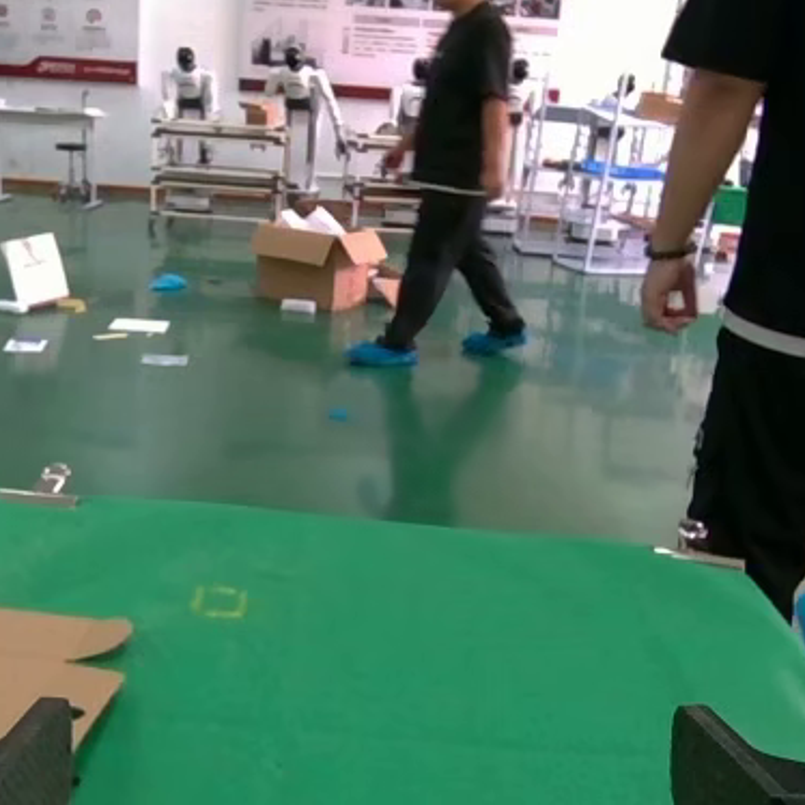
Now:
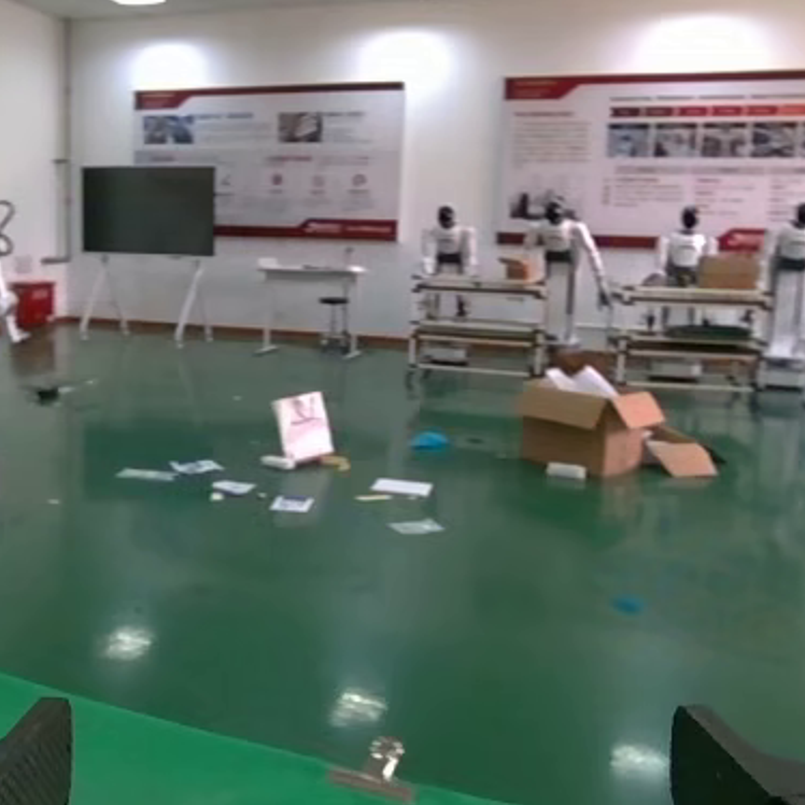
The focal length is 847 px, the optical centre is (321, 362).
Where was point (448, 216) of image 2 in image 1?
[188, 58]
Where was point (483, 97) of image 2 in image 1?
out of view
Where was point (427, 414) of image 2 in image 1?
[171, 261]
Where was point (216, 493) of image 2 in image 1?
out of view
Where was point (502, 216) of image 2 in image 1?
[244, 61]
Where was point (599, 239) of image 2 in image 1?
[338, 89]
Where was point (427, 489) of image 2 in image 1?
[164, 327]
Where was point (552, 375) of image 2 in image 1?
[285, 215]
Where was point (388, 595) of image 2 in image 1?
[123, 422]
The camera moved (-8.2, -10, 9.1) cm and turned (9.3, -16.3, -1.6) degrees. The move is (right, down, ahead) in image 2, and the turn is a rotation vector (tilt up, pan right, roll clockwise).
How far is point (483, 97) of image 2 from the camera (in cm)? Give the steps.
Match in image 1: out of view, so can't triangulate
Depth by eye ≈ 784.7 cm
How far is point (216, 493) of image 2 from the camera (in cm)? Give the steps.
Match in image 1: out of view, so can't triangulate
Depth by eye ≈ 372.3 cm
